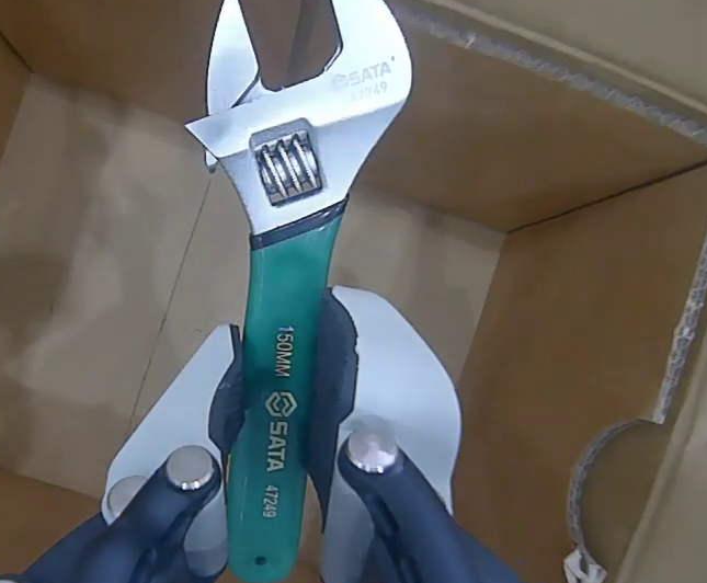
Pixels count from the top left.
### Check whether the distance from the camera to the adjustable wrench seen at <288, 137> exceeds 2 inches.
yes

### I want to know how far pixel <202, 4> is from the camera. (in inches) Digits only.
7.1

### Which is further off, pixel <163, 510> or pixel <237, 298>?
pixel <237, 298>

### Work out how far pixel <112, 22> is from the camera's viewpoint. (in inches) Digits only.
8.1

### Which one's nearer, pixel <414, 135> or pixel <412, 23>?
pixel <412, 23>

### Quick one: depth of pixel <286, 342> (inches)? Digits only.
4.7

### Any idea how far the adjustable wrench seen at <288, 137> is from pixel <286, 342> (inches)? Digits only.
1.7

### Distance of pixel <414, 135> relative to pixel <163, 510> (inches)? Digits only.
7.6

